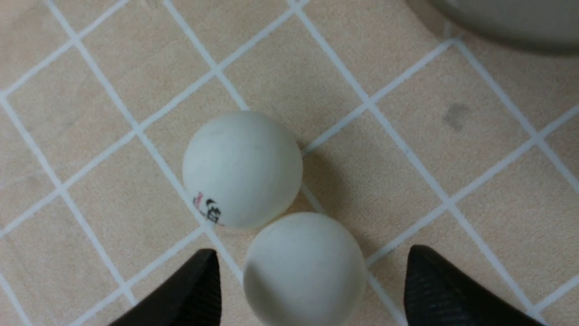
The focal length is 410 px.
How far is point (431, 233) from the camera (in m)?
0.153
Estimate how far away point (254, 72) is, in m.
0.163
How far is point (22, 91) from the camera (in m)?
0.171
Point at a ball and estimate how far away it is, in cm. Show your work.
Pixel: (304, 268)
Edge pixels: (244, 269), (366, 269)
Apparent span = 366 - 244 = 122 px
Real span ≈ 3.8 cm
Depth = focal length * real span / apparent span = 410 * 3.8 / 122 = 12.8 cm
